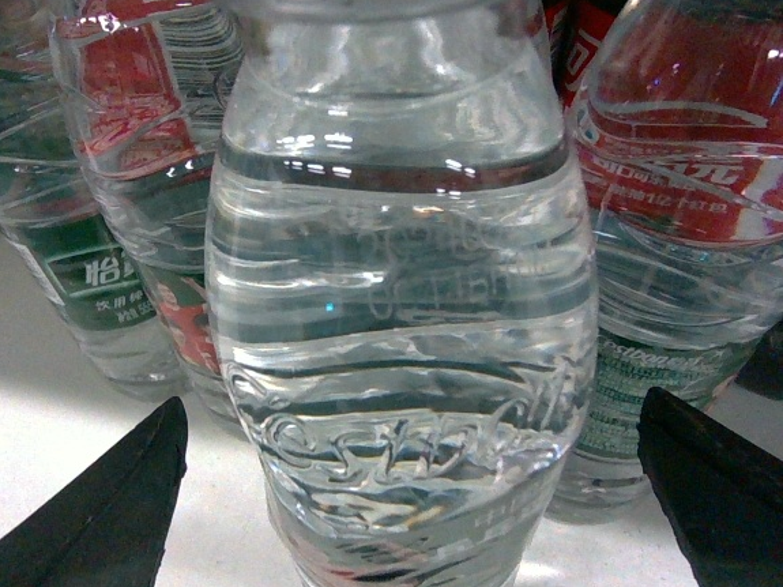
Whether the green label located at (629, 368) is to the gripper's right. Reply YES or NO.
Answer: YES
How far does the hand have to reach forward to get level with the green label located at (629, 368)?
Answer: 3.1 cm
